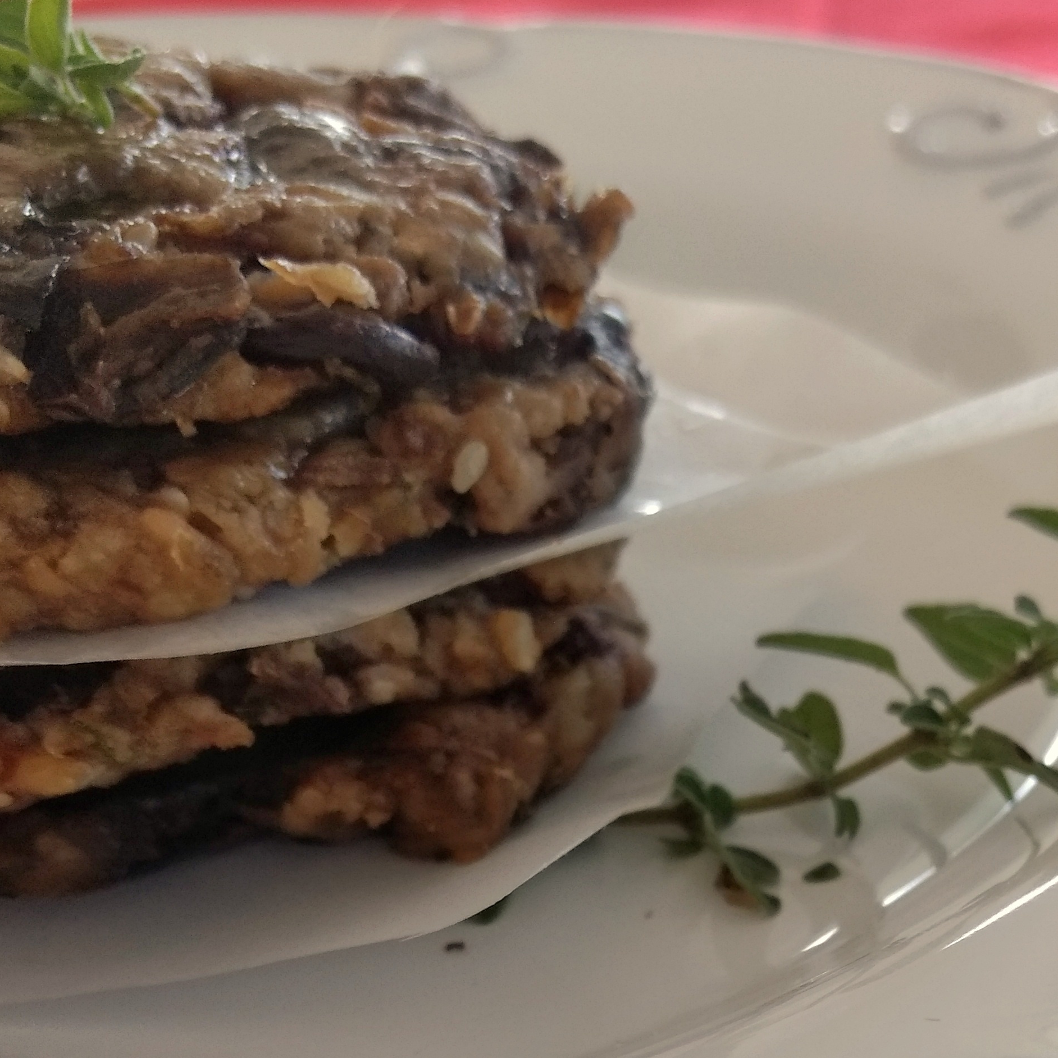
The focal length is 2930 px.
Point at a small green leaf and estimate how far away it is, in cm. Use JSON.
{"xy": [836, 650], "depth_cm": 27.0}
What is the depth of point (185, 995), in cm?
25.5
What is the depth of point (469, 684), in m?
0.26
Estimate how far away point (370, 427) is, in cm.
24.6
